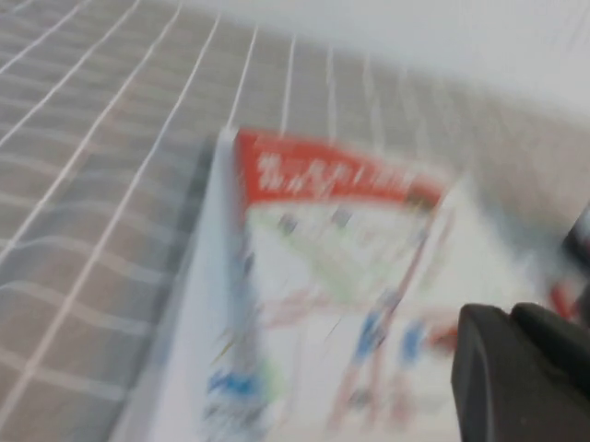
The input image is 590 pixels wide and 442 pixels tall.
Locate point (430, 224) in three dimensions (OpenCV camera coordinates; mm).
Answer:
(97, -3, 381)

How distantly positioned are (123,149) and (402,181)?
209 millimetres

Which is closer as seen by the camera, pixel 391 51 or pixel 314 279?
pixel 314 279

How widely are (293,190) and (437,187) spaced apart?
12.1 cm

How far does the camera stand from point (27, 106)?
435 millimetres

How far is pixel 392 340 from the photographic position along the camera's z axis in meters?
0.285

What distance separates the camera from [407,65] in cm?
73.9

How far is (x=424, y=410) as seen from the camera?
0.840ft

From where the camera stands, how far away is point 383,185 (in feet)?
1.328

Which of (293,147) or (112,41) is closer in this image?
(293,147)

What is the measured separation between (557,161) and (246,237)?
0.455 m

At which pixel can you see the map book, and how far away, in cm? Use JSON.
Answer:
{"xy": [331, 275], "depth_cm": 31.2}

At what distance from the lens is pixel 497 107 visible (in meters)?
0.725

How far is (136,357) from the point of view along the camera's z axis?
273 millimetres

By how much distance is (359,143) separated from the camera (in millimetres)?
534

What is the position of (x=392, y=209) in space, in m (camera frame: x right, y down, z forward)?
(0.071, -0.013, 0.383)

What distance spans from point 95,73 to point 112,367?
0.332 metres
